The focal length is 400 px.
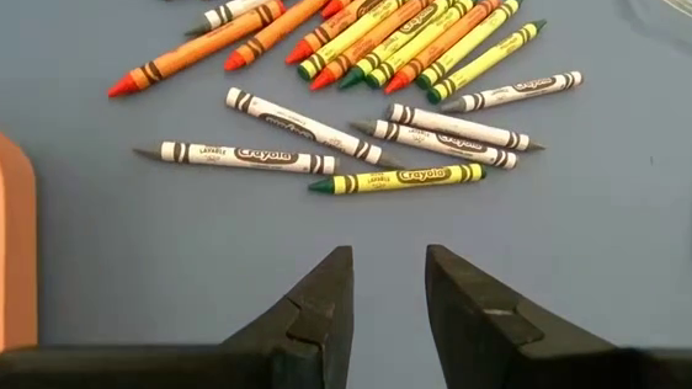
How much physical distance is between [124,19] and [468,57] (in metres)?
0.176

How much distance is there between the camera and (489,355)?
0.067 m

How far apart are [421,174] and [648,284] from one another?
0.473ft

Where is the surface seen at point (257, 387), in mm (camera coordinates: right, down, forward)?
(-8, 18, 36)

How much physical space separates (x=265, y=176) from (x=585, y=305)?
0.178 meters

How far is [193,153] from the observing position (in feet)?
0.594

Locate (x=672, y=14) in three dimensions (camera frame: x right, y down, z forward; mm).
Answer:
(215, -118, 258)

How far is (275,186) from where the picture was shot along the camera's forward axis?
0.624 feet

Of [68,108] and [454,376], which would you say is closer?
[454,376]

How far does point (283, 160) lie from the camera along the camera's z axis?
18.8 centimetres

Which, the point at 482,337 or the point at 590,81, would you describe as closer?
the point at 482,337

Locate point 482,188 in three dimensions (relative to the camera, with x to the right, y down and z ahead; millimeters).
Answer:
(71, -3, 209)

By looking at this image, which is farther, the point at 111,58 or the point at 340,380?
the point at 111,58

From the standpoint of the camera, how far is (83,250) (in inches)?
6.72

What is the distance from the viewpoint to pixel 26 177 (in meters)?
0.154

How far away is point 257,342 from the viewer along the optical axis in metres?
0.060

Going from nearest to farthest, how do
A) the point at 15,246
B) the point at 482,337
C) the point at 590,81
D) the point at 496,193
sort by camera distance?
1. the point at 482,337
2. the point at 15,246
3. the point at 496,193
4. the point at 590,81

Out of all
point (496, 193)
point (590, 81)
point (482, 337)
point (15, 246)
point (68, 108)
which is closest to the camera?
point (482, 337)

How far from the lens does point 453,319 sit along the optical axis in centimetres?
8.3

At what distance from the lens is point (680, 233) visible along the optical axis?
0.227 m

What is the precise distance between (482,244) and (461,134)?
0.190 feet

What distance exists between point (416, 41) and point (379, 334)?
150mm

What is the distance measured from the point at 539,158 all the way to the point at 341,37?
12.5cm
